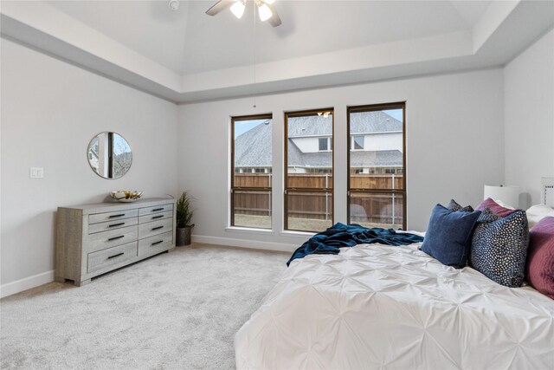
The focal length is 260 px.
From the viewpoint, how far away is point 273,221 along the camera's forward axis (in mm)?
4305

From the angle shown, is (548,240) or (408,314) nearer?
(408,314)

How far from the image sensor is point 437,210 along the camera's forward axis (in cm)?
209

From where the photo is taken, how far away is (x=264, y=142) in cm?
449

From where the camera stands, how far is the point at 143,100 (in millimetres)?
4164

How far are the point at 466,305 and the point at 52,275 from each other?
395 cm

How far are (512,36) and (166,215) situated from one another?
15.6ft

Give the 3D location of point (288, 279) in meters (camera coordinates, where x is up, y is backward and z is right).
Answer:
(-0.55, -1.51, 0.07)

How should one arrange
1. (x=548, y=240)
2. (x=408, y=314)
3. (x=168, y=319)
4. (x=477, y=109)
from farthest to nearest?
(x=477, y=109), (x=168, y=319), (x=548, y=240), (x=408, y=314)

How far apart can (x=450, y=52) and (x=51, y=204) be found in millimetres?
5011

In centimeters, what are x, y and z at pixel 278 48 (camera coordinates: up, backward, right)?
(193, -363, 2)

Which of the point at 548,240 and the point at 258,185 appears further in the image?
the point at 258,185

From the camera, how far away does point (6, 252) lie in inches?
104

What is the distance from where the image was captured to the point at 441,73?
3.47m

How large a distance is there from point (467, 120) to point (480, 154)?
1.54ft

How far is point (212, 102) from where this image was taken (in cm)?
465

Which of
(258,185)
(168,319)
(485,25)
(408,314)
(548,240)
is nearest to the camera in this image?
(408,314)

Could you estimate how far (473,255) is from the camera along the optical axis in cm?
166

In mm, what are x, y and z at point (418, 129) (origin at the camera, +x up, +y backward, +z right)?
(772, -3592, 1973)

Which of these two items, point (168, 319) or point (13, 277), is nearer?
point (168, 319)

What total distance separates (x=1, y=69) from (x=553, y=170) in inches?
215

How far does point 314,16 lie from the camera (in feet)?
10.6

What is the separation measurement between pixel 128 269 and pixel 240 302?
180 centimetres
